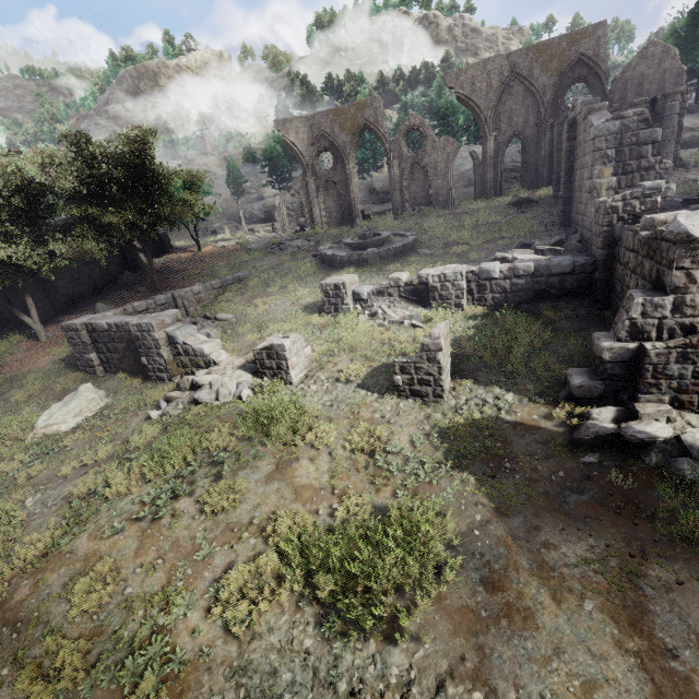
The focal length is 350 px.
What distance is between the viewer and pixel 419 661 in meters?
4.79

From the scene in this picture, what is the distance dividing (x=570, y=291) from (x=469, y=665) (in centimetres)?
1109

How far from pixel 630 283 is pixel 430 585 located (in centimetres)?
878

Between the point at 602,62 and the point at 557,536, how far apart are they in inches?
1264

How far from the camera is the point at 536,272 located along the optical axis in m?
11.9

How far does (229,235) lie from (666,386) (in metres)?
51.3

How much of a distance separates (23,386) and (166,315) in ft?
28.8

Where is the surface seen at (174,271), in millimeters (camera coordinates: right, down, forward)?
(-14592, -6501, 29094)

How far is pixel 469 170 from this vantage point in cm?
4044

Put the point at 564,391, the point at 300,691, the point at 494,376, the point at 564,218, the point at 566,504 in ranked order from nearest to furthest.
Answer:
1. the point at 300,691
2. the point at 566,504
3. the point at 564,391
4. the point at 494,376
5. the point at 564,218

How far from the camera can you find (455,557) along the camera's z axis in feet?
19.4

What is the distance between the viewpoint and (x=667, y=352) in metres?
6.89

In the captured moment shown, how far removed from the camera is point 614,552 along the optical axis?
5.49 meters

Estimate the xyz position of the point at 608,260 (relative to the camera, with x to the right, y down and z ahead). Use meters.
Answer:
(7.99, -2.74, 10.77)

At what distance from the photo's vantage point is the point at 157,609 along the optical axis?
555cm

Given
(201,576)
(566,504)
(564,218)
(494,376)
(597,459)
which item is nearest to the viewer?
(201,576)

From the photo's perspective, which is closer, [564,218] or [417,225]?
[564,218]

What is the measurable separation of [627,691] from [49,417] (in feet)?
51.9

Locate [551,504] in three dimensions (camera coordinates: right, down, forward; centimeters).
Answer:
(370, 284, 642)

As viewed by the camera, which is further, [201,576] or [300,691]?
[201,576]

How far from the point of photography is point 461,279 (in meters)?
12.6

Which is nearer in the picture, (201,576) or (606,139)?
(201,576)

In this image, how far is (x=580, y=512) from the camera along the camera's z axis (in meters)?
6.16
